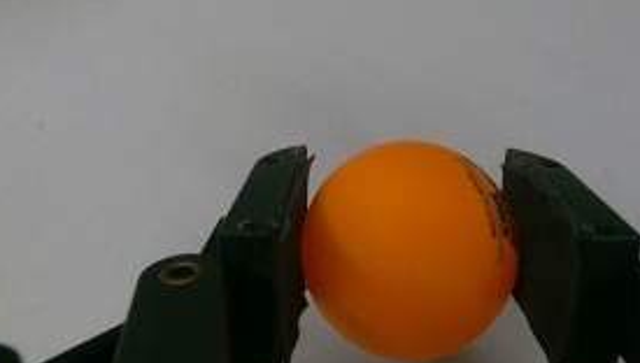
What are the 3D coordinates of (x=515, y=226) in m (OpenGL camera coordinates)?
(0.032, -0.007, -0.082)

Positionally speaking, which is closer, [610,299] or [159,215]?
[610,299]

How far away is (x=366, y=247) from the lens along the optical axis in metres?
0.07

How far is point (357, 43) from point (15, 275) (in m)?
0.13

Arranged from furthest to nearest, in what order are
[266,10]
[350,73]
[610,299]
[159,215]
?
[266,10] → [350,73] → [159,215] → [610,299]

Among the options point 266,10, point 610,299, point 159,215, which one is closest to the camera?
point 610,299

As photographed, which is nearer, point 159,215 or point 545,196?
point 545,196

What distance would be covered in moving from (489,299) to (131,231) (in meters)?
0.11

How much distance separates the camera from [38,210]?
161 mm

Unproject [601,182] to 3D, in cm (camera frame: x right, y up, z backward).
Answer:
(8.5, 0.0, -14.6)

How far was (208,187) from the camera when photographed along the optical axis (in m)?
0.16

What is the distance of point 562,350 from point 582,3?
163mm

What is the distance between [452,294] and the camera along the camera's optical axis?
71 mm

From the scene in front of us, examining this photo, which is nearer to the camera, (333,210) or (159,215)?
(333,210)

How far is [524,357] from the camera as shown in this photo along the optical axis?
0.413 feet

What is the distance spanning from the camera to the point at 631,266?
2.54 inches

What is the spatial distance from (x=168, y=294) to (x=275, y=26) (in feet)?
0.49

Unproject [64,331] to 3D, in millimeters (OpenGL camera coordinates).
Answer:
(-67, -39, -141)

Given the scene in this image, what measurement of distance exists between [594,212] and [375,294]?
0.03 metres

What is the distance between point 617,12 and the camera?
0.18 metres

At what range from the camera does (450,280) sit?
0.232ft

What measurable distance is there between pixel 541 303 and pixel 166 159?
126 mm

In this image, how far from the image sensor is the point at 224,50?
19.0 cm
